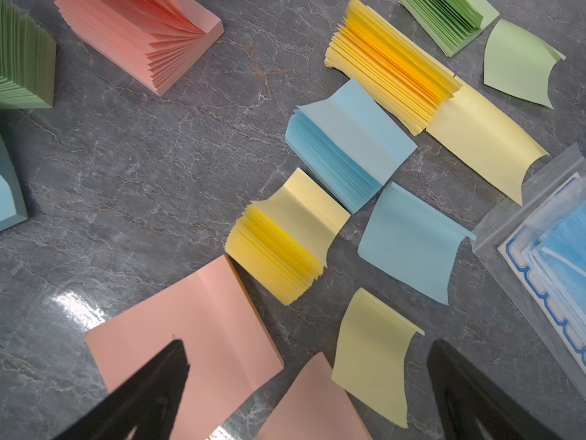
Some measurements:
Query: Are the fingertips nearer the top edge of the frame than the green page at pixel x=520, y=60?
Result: No.
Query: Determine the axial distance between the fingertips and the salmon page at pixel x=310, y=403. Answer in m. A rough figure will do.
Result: Along the tool axis, the salmon page at pixel x=310, y=403 sits beyond the tool tip by 0.03 m.
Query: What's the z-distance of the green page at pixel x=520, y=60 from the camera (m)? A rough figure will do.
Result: Seen from the camera, the green page at pixel x=520, y=60 lies at a depth of 0.28 m.
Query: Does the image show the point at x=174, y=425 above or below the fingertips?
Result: In the image, the point at x=174, y=425 is below the fingertips.
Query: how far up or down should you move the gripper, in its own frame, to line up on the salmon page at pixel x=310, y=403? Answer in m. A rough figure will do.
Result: The up/down offset of the salmon page at pixel x=310, y=403 from the tool axis, in gripper coordinates, is 0.09 m down.
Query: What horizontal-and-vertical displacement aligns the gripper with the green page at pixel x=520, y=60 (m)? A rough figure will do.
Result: The in-plane displacement between the gripper axis and the green page at pixel x=520, y=60 amounts to 0.23 m right and 0.11 m up.
